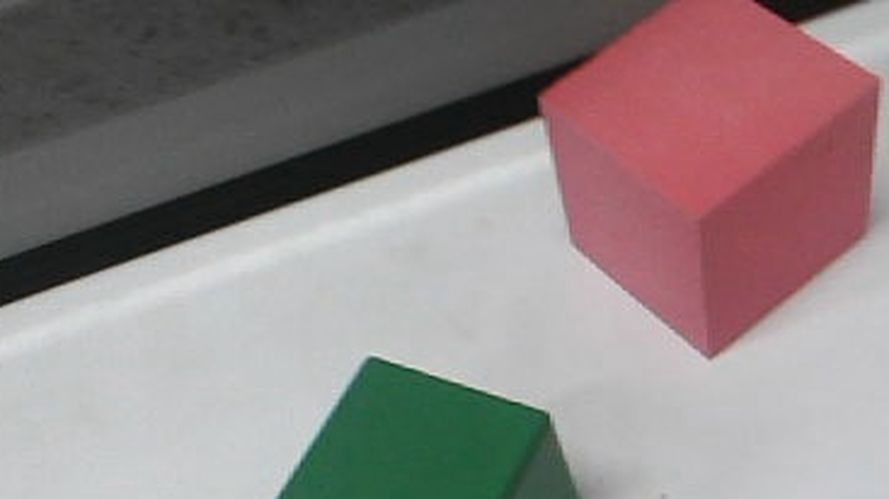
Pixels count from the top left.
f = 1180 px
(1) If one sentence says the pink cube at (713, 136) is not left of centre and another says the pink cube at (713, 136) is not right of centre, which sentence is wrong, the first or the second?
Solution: the second
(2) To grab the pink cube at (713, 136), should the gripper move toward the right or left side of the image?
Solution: right
